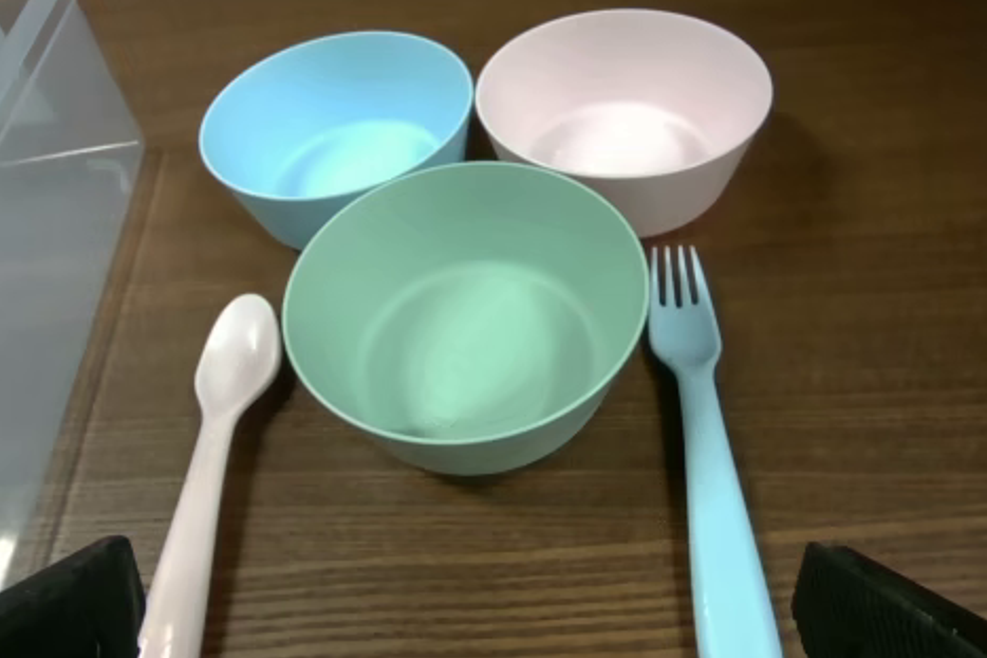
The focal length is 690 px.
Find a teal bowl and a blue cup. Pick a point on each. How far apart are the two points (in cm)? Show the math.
Teal bowl: pixel (466, 305), depth ≈ 27.9 cm
Blue cup: pixel (339, 115), depth ≈ 35.1 cm
Gap in the image plane ≈ 12.0 cm
Depth gap = 35.1 - 27.9 = 7.2 cm
Distance = sqrt(gap in the image plane^2 + depth gap^2) = sqrt(12.0^2 + 7.2^2) = 14.0 cm
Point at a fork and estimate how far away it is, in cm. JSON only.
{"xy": [734, 612], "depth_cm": 19.0}
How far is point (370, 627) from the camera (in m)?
0.205
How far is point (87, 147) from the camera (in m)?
0.309
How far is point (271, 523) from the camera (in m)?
0.229
